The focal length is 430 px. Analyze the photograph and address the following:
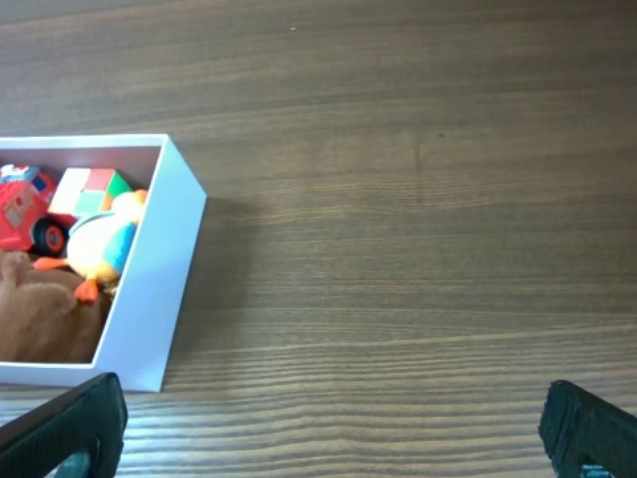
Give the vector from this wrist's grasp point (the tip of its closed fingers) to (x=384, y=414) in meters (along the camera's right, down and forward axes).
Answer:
(0.044, 0.097, 0.224)

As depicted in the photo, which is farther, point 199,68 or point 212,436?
point 199,68

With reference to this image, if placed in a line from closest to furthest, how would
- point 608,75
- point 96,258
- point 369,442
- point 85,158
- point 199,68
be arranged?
point 369,442 → point 96,258 → point 85,158 → point 608,75 → point 199,68

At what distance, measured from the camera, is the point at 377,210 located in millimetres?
405

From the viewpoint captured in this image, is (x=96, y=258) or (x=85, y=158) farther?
(x=85, y=158)

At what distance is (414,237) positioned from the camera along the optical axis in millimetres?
387

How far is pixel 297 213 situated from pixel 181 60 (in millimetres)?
285

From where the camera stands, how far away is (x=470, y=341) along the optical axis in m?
0.34

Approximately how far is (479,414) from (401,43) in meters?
0.42

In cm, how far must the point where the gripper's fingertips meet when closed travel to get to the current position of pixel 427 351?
26.1

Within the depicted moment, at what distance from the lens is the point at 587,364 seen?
31.4cm

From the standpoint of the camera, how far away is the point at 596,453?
74 mm

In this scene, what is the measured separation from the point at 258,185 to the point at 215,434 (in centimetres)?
23.0

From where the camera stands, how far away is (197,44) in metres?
0.56

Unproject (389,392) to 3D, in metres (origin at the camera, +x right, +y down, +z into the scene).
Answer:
(0.055, 0.117, 0.326)

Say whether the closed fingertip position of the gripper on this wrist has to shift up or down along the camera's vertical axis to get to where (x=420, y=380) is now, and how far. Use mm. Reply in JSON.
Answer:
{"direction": "down", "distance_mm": 74}

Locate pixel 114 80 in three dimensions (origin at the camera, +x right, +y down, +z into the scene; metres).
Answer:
(-0.253, -0.198, 0.547)

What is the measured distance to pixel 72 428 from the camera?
0.08m

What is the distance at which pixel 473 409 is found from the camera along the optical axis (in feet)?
1.02

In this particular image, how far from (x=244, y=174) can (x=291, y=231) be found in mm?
87

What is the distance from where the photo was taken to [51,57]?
0.59m

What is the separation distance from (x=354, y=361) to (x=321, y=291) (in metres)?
0.07

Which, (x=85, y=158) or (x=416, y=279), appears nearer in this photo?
(x=416, y=279)

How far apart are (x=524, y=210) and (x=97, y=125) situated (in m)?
0.48

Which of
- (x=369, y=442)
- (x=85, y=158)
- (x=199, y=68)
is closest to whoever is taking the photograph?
(x=369, y=442)

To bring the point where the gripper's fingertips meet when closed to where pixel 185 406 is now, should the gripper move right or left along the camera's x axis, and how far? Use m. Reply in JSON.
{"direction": "left", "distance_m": 0.109}

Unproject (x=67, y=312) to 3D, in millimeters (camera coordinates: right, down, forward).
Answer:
(-181, 53, 319)
